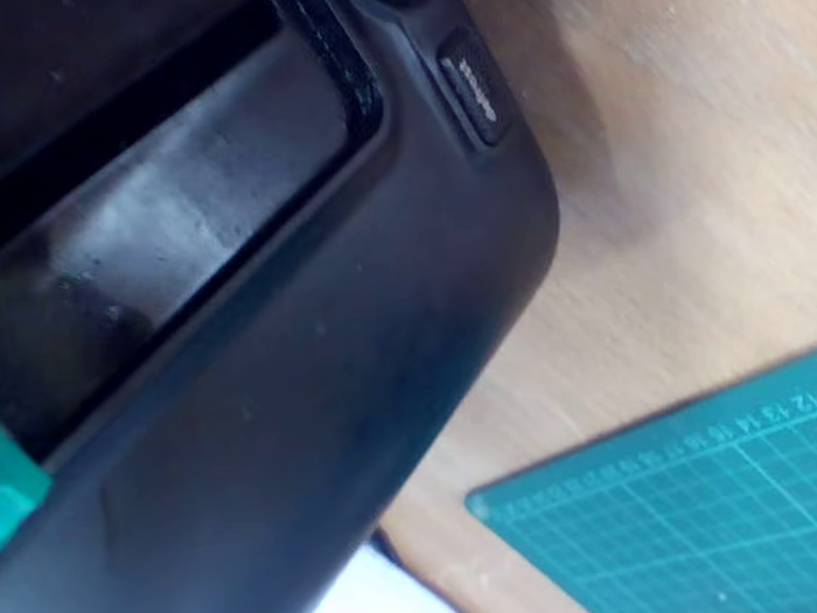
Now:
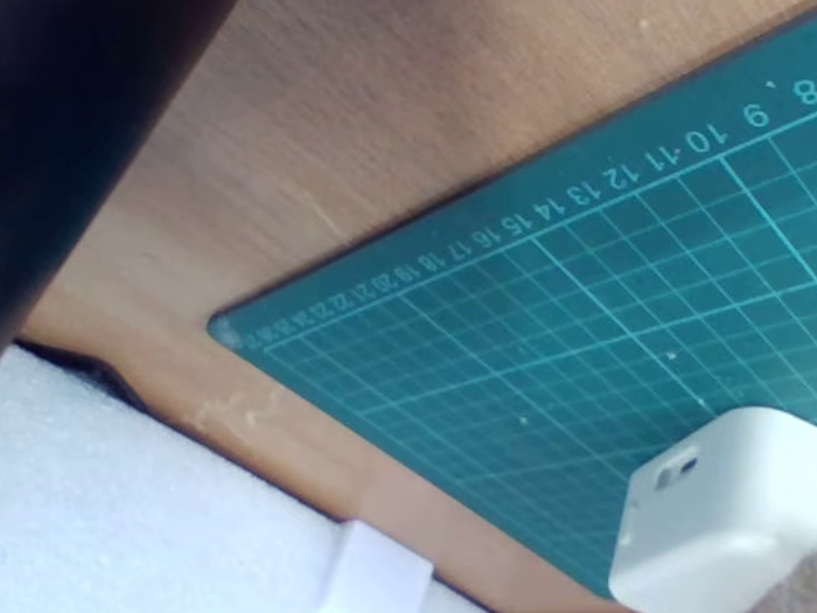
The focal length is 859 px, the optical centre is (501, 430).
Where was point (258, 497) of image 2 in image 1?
out of view
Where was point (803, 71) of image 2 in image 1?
out of view
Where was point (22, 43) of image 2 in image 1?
[435, 334]
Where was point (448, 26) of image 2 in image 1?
[675, 297]
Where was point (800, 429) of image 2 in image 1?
out of view
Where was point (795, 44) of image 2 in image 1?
out of view
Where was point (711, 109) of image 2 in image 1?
out of view
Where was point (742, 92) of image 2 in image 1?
out of view
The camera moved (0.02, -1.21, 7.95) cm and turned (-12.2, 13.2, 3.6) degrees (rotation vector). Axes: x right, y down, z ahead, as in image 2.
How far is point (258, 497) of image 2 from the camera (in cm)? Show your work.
In image 1: out of view, so can't triangulate
Depth by eye ≈ 56.6 cm
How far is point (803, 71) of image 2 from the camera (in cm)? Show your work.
In image 1: out of view, so can't triangulate
Depth by eye ≈ 21.2 cm
